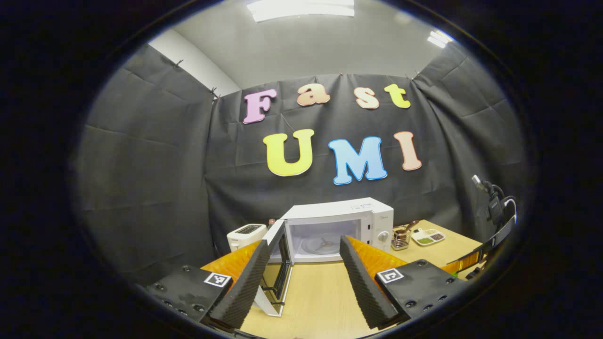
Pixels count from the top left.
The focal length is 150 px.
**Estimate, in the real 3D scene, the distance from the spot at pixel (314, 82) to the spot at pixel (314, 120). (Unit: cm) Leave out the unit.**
45.2

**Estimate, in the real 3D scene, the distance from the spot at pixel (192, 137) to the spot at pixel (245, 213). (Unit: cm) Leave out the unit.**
76.2

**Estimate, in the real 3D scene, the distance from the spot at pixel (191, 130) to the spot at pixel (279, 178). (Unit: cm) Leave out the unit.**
80.5

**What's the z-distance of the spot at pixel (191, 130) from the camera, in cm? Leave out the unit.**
88.1

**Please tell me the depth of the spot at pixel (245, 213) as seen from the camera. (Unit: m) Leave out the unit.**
0.949

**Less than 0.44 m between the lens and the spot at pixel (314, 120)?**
no

